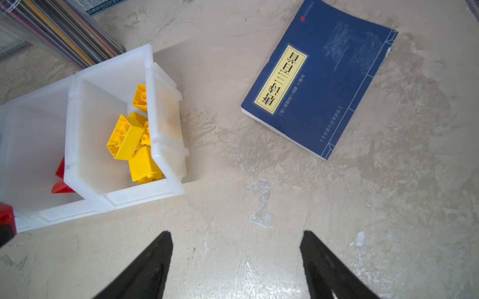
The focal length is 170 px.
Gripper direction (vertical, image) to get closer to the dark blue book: up.
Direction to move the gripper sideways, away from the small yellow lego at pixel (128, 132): right.
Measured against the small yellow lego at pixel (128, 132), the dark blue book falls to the right in the image.
